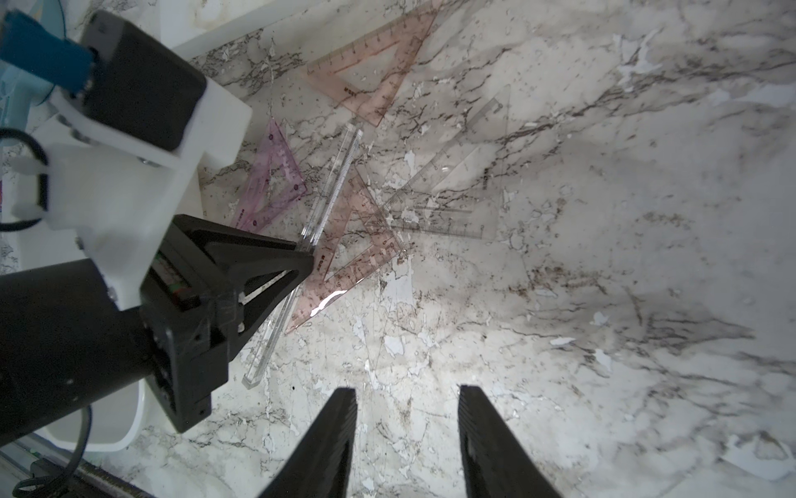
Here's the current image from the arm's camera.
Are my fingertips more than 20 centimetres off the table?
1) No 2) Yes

1

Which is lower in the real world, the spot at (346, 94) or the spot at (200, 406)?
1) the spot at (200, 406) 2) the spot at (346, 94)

2

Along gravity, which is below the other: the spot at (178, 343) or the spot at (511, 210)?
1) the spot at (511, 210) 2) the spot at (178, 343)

1

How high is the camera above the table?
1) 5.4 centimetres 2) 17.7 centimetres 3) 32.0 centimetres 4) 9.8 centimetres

2

